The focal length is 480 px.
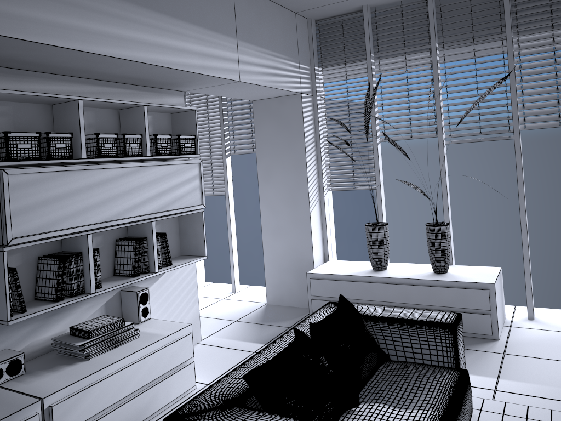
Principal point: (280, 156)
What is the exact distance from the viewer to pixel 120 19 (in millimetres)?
2927

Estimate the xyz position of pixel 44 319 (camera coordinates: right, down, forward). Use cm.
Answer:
(-147, 101, 302)

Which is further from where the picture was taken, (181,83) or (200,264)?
(200,264)

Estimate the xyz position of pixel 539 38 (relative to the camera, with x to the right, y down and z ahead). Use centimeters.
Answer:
(228, -104, 424)

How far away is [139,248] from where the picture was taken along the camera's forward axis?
3425 millimetres

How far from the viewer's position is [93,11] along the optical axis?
9.05ft

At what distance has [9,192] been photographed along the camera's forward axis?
2.57m

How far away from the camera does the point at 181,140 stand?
3812mm

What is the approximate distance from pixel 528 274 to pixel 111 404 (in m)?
3.49

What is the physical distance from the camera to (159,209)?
3.52 m

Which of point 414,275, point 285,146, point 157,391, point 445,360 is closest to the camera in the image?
point 445,360

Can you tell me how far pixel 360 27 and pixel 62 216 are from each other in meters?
3.69

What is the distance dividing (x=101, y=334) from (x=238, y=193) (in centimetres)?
931

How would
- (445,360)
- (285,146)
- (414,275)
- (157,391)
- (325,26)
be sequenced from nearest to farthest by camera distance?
(445,360)
(157,391)
(414,275)
(285,146)
(325,26)

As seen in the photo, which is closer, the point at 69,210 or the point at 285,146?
the point at 69,210

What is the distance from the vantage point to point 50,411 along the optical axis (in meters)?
2.41

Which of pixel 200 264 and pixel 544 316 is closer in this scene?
pixel 544 316

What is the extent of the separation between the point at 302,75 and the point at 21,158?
3.00 m

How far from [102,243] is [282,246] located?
2.17m

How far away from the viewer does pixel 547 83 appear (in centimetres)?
423

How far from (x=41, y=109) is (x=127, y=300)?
146 cm

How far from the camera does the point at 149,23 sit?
3.14 m

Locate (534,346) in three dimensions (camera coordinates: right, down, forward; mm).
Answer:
(1931, 1436, 3663)
